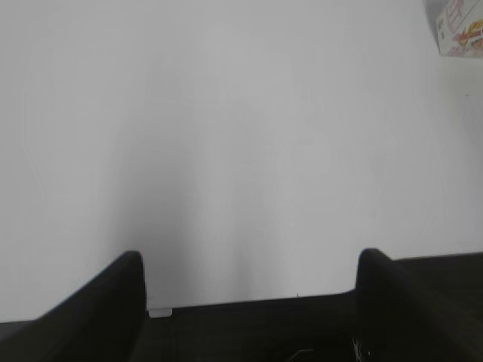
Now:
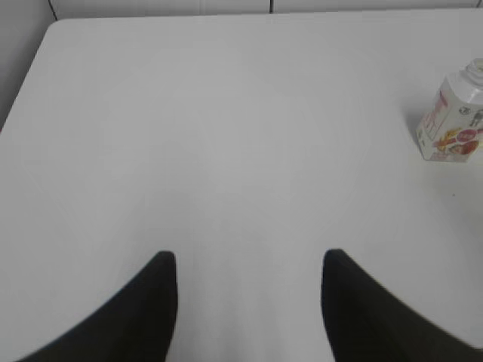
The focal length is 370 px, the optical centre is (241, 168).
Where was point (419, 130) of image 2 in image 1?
[440, 20]
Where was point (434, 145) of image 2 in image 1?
[455, 38]
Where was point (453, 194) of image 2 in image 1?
[468, 96]
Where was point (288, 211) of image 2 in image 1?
[287, 117]
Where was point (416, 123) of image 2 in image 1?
[438, 11]
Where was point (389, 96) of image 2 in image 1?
out of view
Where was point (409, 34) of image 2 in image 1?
out of view
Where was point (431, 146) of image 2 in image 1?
[451, 40]
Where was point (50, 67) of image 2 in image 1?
out of view
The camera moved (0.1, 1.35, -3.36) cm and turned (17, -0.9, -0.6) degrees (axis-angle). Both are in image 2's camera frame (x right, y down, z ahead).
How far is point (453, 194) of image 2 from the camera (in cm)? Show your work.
In image 1: (468, 96)
Lens distortion: small
With the camera's turn undone = (468, 96) rotated by (-17, 0.9, 0.6) degrees = (473, 209)
Disparity in x = 473 − 453 = 20 px
Pixels from centre = 473 − 241 = 232 px
Depth = (focal length × move right − pixels from centre × move ahead) / disparity = (370 × 0.1 − 232 × (-3.36)) / 20 = (37 − (-779.52)) / 20 = 816.52 / 20 = 40.8 cm
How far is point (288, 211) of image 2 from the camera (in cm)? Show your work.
In image 1: (287, 117)
Lens distortion: small
With the camera's turn undone = (287, 117) rotated by (-17, 0.9, 0.6) degrees = (293, 228)
Disparity in y = 228 − 211 = 17 px
Pixels from centre = 228 − 168 = 60 px
Depth = (focal length × move down − pixels from centre × move ahead) / disparity = (370 × 1.35 − 60 × (-3.36)) / 17 = (499.5 − (-201.6)) / 17 = 701.1 / 17 = 41.2 cm
